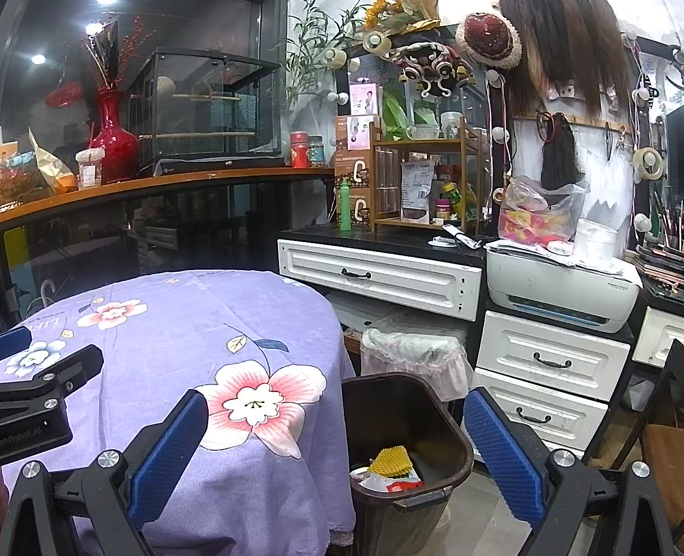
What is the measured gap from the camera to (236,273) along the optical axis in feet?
2.545

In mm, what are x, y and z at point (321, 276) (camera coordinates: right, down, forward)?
(-70, -7, 1126)

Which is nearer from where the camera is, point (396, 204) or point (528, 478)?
point (528, 478)

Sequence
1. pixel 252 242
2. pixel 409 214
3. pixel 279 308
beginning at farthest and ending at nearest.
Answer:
pixel 252 242 → pixel 409 214 → pixel 279 308

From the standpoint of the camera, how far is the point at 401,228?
116.2 cm

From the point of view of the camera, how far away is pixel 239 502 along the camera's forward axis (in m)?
0.207

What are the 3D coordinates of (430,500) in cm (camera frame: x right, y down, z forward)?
(12.1, 29.5, 34.2)

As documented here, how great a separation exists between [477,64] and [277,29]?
46.60 inches

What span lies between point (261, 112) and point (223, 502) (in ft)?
5.596

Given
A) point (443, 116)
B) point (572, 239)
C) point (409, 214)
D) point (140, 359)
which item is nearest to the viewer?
point (140, 359)

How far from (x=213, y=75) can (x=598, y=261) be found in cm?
144.5

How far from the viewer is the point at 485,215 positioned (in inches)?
40.28

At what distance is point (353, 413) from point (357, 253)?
0.522 m

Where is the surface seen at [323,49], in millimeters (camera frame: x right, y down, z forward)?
(-85, -1111, 1263)

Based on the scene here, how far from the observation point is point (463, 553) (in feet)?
1.939

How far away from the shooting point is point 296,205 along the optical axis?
68.24 inches

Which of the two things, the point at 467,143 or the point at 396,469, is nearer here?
the point at 396,469

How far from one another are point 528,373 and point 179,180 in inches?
45.92

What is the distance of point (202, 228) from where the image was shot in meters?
1.803

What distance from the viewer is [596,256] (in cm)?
55.4

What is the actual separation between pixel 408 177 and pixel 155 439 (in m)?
1.124

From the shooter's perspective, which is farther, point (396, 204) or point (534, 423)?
point (396, 204)

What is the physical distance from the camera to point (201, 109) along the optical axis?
1.136 m
